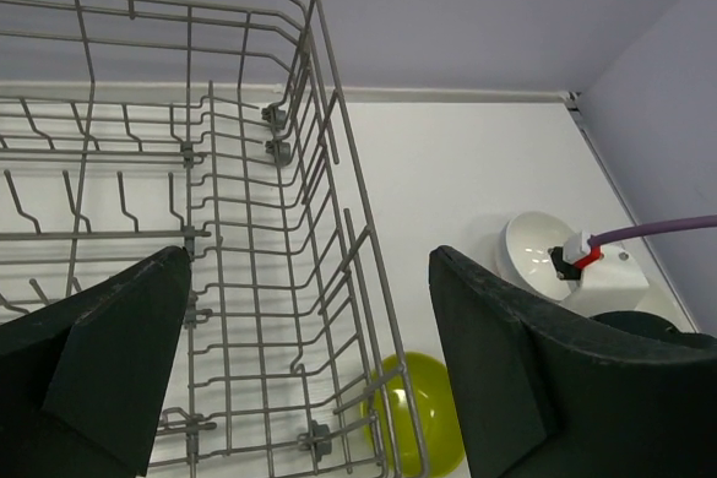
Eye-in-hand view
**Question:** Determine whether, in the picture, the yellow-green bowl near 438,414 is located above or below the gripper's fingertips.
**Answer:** Below.

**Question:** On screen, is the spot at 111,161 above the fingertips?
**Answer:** Yes.

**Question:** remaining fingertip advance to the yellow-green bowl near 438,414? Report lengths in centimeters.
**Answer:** 5.6 centimeters.

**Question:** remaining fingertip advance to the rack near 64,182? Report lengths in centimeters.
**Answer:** 24.9 centimeters.

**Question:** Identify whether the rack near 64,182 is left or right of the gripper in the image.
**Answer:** Left.

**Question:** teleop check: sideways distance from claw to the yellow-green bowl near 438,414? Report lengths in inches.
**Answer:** 4.6 inches right.

